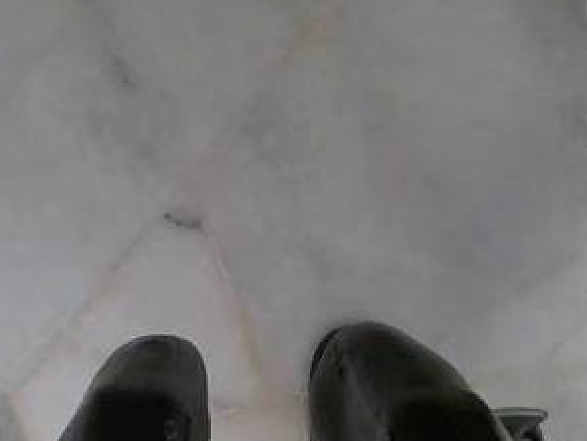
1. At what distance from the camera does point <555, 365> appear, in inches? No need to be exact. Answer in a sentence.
From where the picture was taken, point <555, 365> is about 26 in away.
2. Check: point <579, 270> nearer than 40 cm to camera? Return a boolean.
False
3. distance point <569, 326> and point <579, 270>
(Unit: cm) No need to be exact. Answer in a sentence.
The actual distance between point <569, 326> and point <579, 270> is close to 5 cm.
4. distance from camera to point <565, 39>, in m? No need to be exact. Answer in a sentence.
Point <565, 39> is at a depth of 0.68 m.
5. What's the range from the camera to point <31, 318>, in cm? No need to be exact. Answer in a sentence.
In camera coordinates, point <31, 318> has a depth of 65 cm.
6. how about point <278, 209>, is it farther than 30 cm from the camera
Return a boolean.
True
